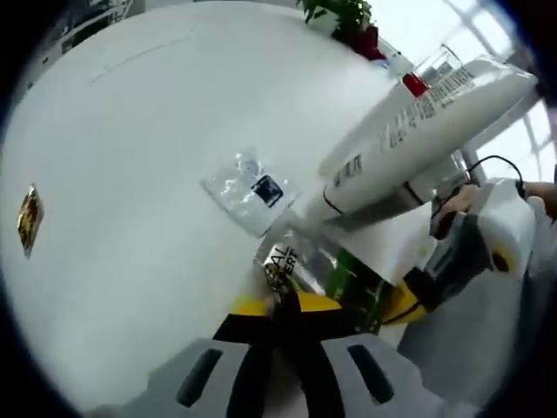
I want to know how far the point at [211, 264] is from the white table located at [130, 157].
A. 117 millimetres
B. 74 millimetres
A
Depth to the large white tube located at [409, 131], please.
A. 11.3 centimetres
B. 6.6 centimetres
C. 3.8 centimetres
B
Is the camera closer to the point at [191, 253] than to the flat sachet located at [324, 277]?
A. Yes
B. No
A
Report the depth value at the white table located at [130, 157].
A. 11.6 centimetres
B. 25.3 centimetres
A
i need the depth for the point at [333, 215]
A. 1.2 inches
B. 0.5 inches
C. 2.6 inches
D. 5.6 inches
D
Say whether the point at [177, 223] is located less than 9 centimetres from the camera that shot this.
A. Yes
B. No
B
